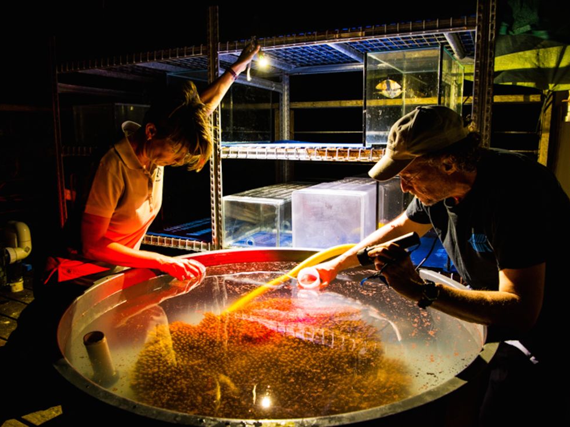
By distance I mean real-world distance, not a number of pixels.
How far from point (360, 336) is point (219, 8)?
205 centimetres

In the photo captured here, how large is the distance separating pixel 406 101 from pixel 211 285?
4.75 ft

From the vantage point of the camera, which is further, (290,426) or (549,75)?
(549,75)

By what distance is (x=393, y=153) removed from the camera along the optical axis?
1.45 metres

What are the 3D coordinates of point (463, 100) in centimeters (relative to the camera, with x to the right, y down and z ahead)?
(138, -88, 337)

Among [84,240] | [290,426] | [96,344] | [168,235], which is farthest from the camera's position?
[168,235]

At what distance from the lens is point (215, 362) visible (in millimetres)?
1466

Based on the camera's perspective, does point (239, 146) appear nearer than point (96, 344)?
No

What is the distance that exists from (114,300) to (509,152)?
5.44ft

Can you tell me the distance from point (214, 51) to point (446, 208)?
5.65 feet

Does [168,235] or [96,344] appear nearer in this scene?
[96,344]

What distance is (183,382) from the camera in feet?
4.38

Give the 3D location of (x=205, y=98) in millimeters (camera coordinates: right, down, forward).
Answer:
(-423, -617, 2352)

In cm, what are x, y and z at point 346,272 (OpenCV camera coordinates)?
(32, 31, 230)

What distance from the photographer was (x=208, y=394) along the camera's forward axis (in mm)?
1271

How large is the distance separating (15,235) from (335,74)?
326 cm

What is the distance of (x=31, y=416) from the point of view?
2259 mm

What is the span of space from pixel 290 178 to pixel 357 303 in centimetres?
223

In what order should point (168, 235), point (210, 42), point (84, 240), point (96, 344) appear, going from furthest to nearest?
point (168, 235)
point (210, 42)
point (84, 240)
point (96, 344)

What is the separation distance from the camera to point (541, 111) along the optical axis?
11.1 feet

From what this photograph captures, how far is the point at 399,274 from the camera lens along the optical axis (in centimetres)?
131

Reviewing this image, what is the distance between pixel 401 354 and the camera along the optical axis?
4.97 feet

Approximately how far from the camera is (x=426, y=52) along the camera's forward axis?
233 cm
